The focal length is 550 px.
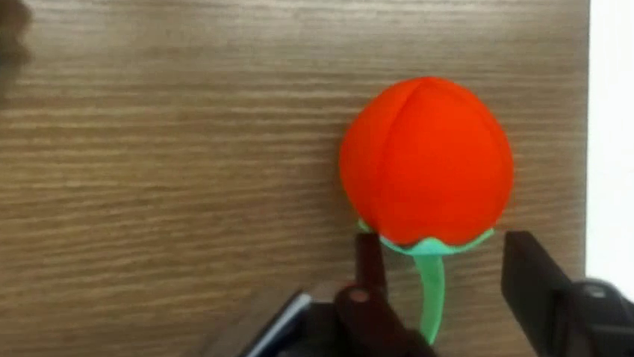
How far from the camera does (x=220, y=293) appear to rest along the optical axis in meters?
0.194

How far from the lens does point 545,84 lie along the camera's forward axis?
200mm

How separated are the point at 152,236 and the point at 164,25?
70mm

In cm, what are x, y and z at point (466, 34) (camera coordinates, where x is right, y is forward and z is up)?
(5.4, 19.6, 5.1)

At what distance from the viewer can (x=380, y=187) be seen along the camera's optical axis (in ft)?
0.527

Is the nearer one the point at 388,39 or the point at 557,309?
the point at 557,309

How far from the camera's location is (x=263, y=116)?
19.1 cm

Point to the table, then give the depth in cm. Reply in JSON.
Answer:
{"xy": [164, 133], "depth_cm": 18.9}

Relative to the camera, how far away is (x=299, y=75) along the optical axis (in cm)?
19.2

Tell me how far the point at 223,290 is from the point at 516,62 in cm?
13.4

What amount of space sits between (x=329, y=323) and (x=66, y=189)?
111 mm

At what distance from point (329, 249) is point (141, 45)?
0.093 m

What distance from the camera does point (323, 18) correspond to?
0.627 ft

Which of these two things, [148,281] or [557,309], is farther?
[148,281]

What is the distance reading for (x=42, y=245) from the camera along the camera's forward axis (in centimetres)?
18.8

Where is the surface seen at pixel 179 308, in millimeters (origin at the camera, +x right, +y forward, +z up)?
(-48, 193, -46)

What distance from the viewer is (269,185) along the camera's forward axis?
0.633 ft

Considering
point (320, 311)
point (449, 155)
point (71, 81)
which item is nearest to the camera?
point (320, 311)
